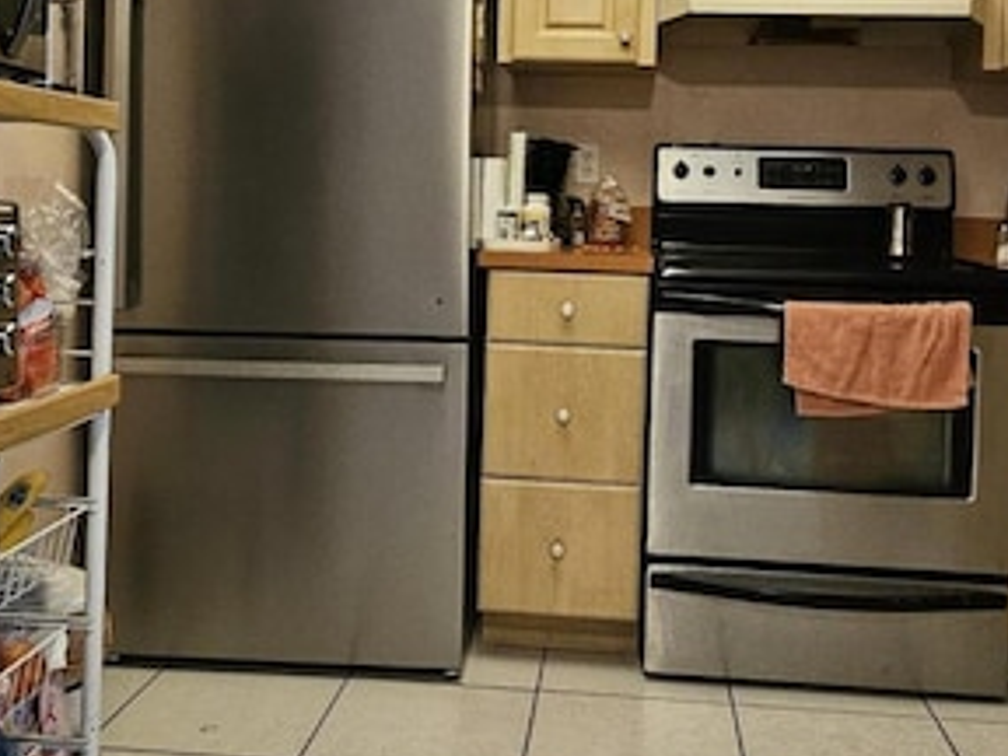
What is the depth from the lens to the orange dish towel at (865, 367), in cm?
244.5
